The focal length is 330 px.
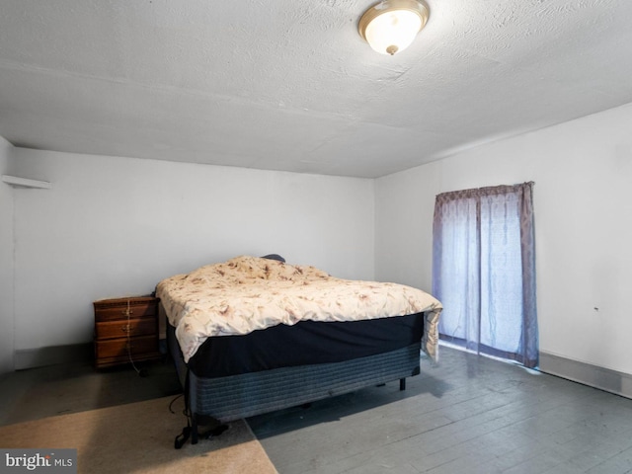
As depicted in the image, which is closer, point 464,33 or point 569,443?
point 464,33

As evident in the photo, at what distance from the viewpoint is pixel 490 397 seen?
2.55 metres

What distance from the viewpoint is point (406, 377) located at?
2.75 metres

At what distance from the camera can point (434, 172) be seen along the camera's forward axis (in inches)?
167

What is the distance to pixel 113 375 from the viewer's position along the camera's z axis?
3074 mm

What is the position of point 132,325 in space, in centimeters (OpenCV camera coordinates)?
(-180, 87, 327)

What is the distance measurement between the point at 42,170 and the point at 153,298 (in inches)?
69.8

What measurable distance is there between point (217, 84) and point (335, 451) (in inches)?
91.3

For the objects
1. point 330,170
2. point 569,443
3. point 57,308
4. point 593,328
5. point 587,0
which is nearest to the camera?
point 587,0

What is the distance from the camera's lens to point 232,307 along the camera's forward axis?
194 centimetres

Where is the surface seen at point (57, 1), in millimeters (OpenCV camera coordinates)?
(-1062, -968, 1366)

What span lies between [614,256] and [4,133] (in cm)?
526

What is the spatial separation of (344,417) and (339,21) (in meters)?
2.35

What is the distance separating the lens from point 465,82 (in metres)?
2.12

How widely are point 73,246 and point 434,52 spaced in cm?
385

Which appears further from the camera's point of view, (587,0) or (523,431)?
(523,431)

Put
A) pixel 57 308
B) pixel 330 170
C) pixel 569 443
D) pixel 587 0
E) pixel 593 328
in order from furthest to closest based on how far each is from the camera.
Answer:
pixel 330 170, pixel 57 308, pixel 593 328, pixel 569 443, pixel 587 0

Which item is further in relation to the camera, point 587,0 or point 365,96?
point 365,96

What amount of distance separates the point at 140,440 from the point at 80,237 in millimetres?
2502

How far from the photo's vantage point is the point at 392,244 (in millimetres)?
4934

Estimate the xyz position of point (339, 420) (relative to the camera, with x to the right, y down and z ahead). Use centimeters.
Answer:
(16, 123, 224)

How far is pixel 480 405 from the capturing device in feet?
7.97

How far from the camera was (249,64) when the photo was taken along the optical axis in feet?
6.16
